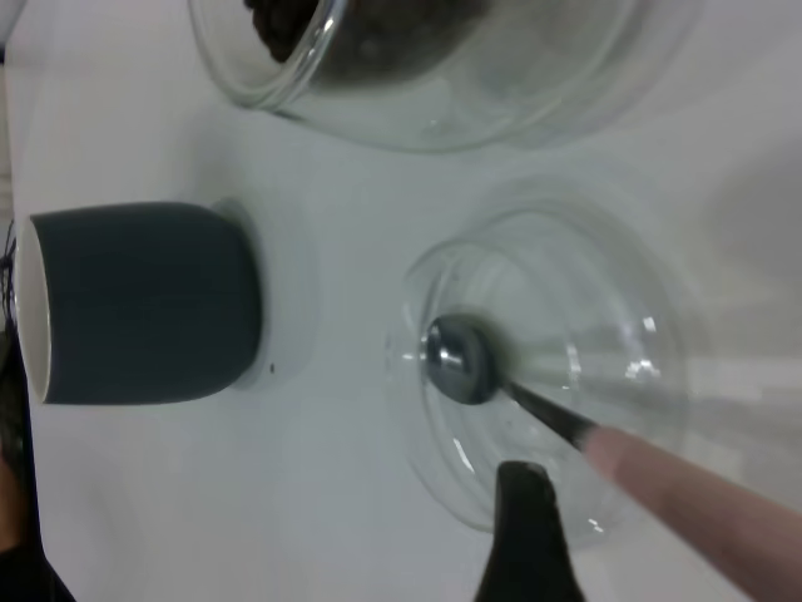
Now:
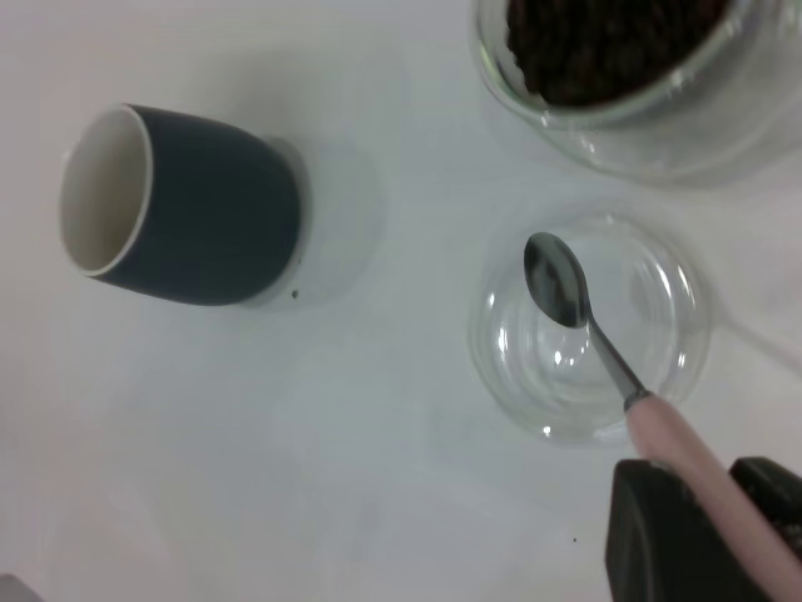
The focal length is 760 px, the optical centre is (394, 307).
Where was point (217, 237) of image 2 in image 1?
[154, 331]
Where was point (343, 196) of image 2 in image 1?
[286, 248]
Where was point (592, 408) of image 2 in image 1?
[549, 475]
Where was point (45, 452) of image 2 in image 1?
[147, 558]
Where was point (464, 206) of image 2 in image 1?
[381, 232]
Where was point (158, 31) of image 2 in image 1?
[140, 117]
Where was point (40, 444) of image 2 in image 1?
[143, 551]
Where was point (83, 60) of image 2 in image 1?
[103, 164]
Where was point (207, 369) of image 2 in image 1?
[228, 462]
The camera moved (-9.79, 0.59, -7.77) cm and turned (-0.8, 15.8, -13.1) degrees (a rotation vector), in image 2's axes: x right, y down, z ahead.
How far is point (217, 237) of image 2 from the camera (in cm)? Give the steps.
Same point in image 1: (154, 331)
Lens distortion: small
Without the rotation = (154, 331) rotated by (0.8, -15.8, 13.1) degrees = (-102, 234)
Disparity in x = -102 - 217 = -319 px
Pixels from centre = -102 - 394 = -496 px
Depth = (focal length * move right - pixels from centre * move ahead) / disparity = (760 * (-9.79) - (-496) * (-7.77)) / (-319) = (-7440.4 - 3853.92) / (-319) = -11294.32 / (-319) = 35.4 cm
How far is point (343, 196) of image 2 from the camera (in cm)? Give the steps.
Same point in image 1: (286, 248)
Lens distortion: small
Without the rotation = (286, 248) rotated by (0.8, -15.8, 13.1) degrees = (79, 182)
Disparity in x = 79 - 343 = -264 px
Pixels from centre = 79 - 394 = -315 px
Depth = (focal length * move right - pixels from centre * move ahead) / disparity = (760 * (-9.79) - (-315) * (-7.77)) / (-264) = (-7440.4 - 2447.55) / (-264) = -9887.95 / (-264) = 37.5 cm
